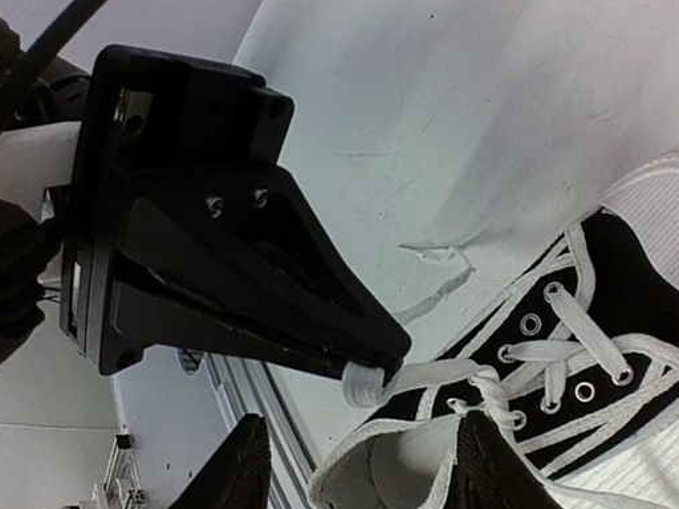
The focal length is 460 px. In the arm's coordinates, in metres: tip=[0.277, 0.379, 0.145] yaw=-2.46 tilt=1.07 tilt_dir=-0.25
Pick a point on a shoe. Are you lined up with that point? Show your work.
Shoe: at (643, 305)
Going straight down, the gripper lands at: (549, 388)
Offset right in the picture ~ 0.036 m
Offset up in the picture ~ 0.027 m
Picture right, in the arm's axes = (cos(yaw), sin(yaw)) = (cos(-2.46), sin(-2.46)) = (-0.777, -0.630)
Picture up, in the arm's axes = (-sin(yaw), cos(yaw)) = (0.630, -0.777)
Move = offset right * picture right + offset up * picture up = 0.036 * (-0.777, -0.630) + 0.027 * (0.630, -0.777) = (-0.011, -0.044) m
Target = tip + move = (0.277, 0.379) + (-0.011, -0.044) = (0.266, 0.335) m
Distance to move = sqrt((-0.011)**2 + (-0.044)**2) = 0.045 m
Lined up (within 0.02 m)? 0.045 >= 0.02, so no
